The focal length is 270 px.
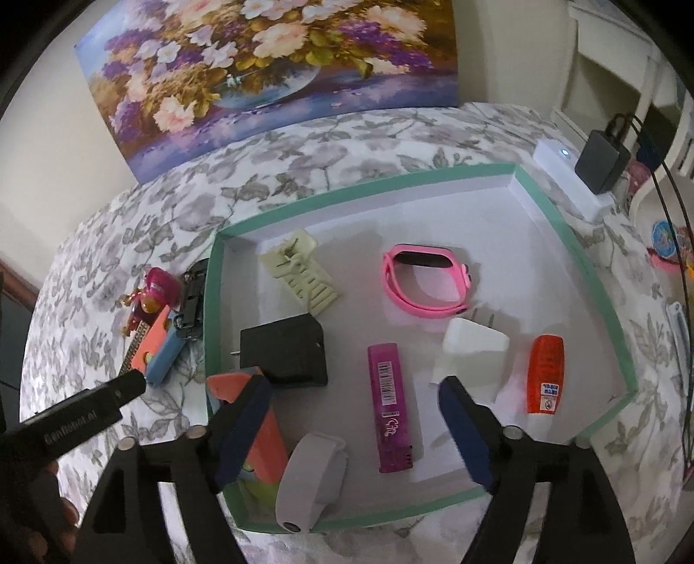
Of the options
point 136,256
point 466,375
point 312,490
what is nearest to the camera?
point 312,490

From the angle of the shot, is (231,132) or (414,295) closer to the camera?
(414,295)

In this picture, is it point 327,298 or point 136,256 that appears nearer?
point 327,298

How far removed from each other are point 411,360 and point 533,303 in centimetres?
10.7

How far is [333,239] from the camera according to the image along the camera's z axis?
0.218 meters

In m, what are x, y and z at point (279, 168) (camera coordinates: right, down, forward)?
(-0.085, -0.164, 0.280)

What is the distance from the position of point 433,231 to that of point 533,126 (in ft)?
1.051

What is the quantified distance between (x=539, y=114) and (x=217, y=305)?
571 millimetres

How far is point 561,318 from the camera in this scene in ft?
0.528

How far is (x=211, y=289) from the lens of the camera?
0.188 metres

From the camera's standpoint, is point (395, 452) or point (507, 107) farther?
point (507, 107)

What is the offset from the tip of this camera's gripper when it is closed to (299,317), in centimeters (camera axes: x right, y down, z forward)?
(-3.3, -2.9, 3.0)

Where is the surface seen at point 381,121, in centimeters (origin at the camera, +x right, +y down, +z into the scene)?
(4.1, -25.0, 29.8)

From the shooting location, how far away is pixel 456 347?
0.461ft

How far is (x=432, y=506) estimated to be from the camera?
0.386ft

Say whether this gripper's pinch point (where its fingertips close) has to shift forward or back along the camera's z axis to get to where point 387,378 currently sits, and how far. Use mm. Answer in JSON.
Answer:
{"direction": "forward", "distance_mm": 27}

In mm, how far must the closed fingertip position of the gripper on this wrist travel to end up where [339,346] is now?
52

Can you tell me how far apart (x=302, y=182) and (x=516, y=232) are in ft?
0.712

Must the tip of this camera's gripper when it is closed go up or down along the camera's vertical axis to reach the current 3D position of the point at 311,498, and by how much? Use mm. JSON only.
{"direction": "down", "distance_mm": 56}

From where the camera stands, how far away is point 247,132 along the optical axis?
0.333 m

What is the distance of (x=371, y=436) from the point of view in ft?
0.501

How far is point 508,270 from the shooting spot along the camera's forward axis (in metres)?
0.184

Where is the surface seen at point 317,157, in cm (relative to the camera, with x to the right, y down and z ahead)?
(-4.0, -17.4, 27.6)

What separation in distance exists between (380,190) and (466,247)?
86 mm

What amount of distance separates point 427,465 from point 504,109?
50.6cm

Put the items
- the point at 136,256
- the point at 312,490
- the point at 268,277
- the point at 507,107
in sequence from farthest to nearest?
the point at 507,107 → the point at 136,256 → the point at 268,277 → the point at 312,490

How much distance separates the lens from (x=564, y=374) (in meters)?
0.144
